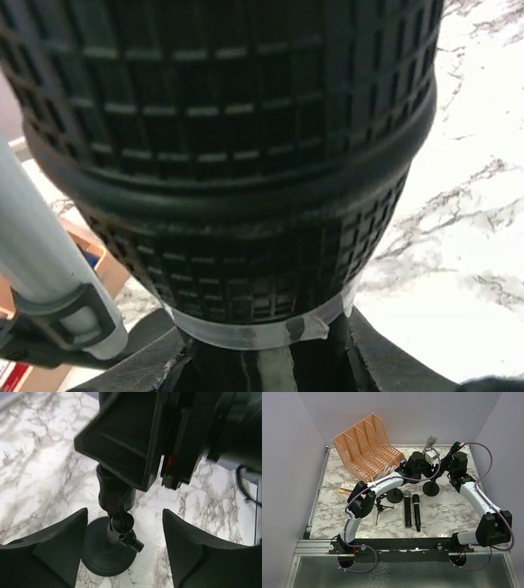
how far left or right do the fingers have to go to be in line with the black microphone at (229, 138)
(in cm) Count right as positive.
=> -0.2
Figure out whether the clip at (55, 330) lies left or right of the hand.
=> left
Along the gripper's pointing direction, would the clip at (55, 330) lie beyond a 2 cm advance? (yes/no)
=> yes
